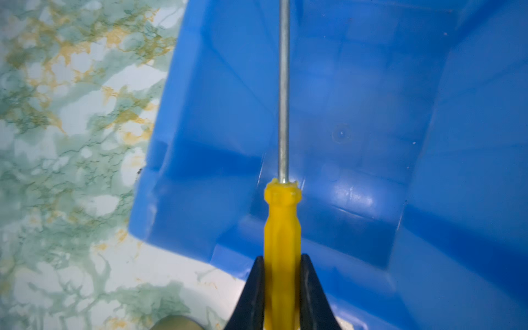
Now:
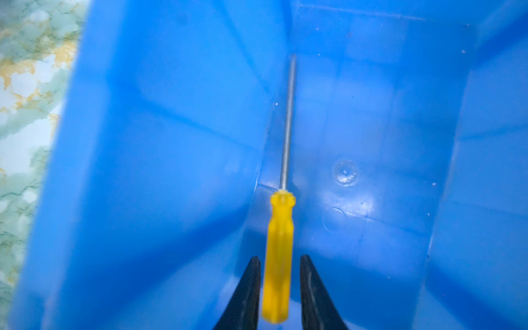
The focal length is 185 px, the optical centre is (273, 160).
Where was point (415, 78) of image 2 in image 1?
[403, 56]
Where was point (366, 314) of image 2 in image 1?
[352, 247]
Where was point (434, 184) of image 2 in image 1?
[413, 143]
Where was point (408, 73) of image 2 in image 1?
[397, 53]
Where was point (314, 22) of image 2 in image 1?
[321, 9]
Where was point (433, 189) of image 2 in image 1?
[412, 147]
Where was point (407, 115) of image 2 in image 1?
[394, 87]
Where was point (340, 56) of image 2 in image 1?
[341, 38]
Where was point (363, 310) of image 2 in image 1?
[350, 243]
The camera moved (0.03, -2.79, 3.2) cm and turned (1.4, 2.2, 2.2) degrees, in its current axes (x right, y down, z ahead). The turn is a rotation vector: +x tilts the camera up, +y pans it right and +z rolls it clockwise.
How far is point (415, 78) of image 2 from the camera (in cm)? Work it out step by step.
Same point in image 1: (403, 56)
Lens distortion: small, but non-square pixels can throw off triangulation
Estimated depth ≈ 12.8 cm
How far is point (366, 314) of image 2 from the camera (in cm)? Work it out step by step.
Same point in image 1: (352, 247)
Lens distortion: small, but non-square pixels can throw off triangulation
Estimated depth ≈ 12.5 cm
